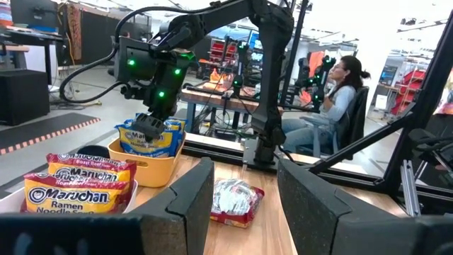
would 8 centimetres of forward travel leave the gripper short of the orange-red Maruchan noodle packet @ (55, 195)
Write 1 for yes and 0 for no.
1

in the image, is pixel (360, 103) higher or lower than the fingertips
Higher.

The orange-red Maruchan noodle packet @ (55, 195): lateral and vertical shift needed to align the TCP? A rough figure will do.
Left: 24 centimetres, then down: 13 centimetres.

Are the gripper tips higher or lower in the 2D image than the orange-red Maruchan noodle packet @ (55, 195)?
Higher.

